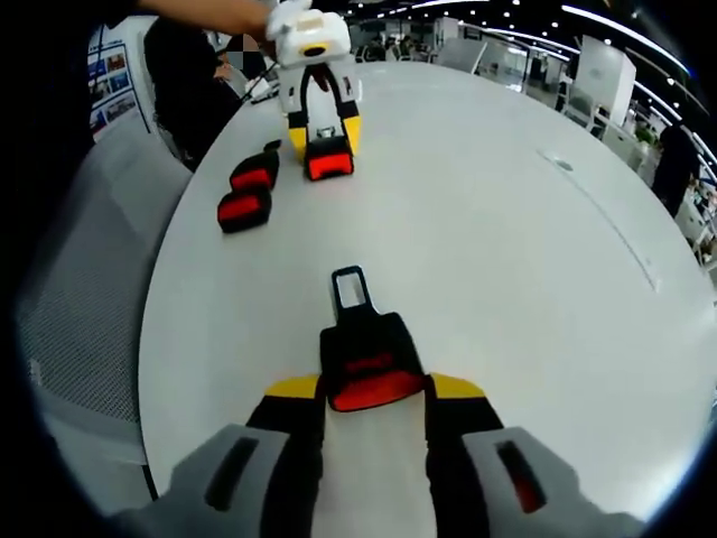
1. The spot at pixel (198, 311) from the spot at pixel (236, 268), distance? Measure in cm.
about 5.1 cm
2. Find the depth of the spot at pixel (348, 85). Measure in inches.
about 8.3 in
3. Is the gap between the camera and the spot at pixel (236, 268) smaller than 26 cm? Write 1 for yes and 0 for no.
1
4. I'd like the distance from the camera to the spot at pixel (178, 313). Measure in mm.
about 159 mm
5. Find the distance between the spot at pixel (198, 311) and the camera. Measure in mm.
about 160 mm
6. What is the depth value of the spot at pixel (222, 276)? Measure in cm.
about 17.8 cm
